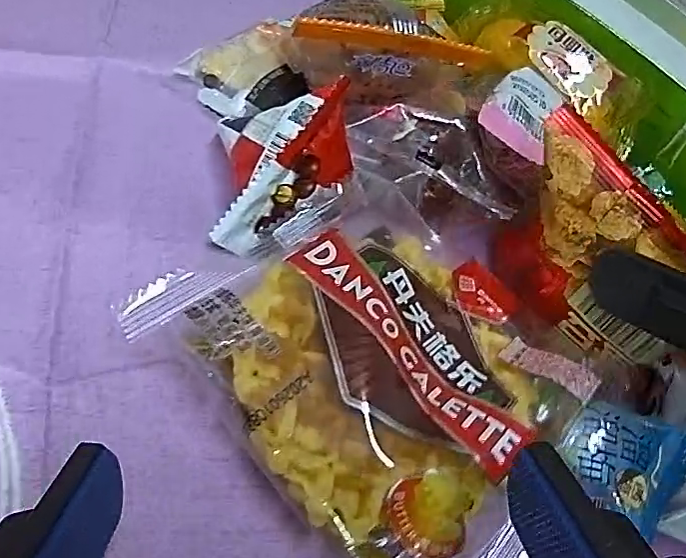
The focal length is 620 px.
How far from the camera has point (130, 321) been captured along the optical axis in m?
0.166

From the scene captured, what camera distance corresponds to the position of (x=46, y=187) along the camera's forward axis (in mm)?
183

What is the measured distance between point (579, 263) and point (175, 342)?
11.8 cm

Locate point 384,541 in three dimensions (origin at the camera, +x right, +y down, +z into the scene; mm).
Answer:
(10, 60, 132)

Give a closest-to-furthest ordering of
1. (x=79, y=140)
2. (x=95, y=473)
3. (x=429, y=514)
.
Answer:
1. (x=95, y=473)
2. (x=429, y=514)
3. (x=79, y=140)

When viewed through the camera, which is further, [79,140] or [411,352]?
[79,140]

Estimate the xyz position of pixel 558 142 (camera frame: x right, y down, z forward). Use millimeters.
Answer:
(62, -39, 166)

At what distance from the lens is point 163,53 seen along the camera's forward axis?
247 millimetres

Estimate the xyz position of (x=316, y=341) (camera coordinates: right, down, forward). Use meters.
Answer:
(-0.007, 0.015, 0.149)

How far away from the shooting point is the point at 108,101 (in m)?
0.217

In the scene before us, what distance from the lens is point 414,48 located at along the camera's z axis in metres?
0.201

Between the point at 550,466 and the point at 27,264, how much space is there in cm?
14.9

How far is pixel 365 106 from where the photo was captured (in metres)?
0.216

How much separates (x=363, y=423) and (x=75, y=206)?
115 mm

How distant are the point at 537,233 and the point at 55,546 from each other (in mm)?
155

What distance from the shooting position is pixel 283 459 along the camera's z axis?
138mm

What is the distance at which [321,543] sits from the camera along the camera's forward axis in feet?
0.483

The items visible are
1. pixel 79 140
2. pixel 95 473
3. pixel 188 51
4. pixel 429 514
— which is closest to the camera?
pixel 95 473

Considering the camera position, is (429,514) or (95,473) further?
(429,514)

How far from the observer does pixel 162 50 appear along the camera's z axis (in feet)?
0.814

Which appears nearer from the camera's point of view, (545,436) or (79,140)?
(545,436)

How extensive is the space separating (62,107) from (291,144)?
10.0cm

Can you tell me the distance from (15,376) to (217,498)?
6.2 centimetres
